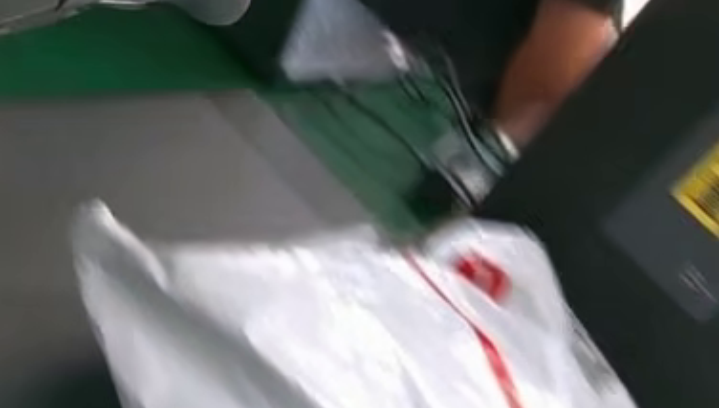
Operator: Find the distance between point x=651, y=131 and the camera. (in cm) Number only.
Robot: 30.4
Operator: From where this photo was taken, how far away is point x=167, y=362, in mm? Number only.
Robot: 182
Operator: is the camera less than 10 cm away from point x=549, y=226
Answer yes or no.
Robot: no
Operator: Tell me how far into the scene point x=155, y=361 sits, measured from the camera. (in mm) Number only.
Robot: 181
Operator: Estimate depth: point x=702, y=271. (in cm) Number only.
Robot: 30.1
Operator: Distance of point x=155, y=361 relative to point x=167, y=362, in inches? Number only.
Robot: 0.1
